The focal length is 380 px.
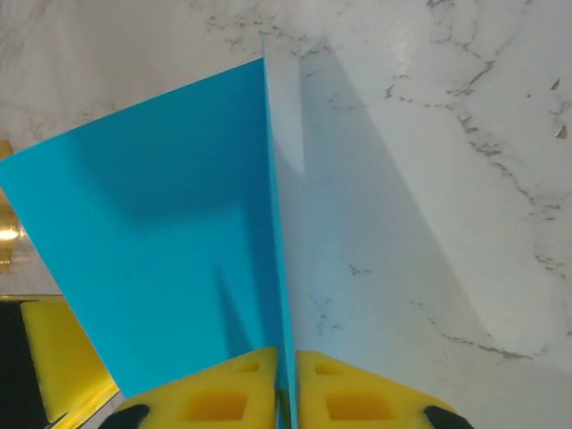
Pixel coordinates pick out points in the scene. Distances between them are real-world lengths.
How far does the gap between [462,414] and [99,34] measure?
0.923 ft

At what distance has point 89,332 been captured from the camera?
0.384 ft

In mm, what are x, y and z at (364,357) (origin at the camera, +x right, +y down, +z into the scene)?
(23, 42, 109)

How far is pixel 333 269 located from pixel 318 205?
0.068 feet

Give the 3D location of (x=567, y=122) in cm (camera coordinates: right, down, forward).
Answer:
(5.8, -1.9, 7.8)

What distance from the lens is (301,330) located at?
0.126 meters

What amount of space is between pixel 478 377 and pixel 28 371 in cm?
12.1

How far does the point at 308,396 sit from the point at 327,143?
0.077m

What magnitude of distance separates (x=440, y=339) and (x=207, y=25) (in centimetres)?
15.2

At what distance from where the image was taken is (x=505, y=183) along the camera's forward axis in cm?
8.6

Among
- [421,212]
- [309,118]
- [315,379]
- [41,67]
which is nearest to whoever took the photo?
[315,379]

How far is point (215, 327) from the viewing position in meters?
0.119

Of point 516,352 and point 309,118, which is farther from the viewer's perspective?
point 309,118

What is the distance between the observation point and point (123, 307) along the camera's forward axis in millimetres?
118

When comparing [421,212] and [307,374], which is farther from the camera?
[421,212]

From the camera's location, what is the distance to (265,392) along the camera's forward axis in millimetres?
68

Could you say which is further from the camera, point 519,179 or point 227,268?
point 227,268

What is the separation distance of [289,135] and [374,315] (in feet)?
0.214

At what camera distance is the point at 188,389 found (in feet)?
0.228

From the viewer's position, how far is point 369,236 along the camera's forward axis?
10.9cm

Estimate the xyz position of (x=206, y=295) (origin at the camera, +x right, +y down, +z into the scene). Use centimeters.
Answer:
(-2.5, 2.5, 11.9)

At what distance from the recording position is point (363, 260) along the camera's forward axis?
0.110 metres

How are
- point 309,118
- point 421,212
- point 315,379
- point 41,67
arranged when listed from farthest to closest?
1. point 41,67
2. point 309,118
3. point 421,212
4. point 315,379
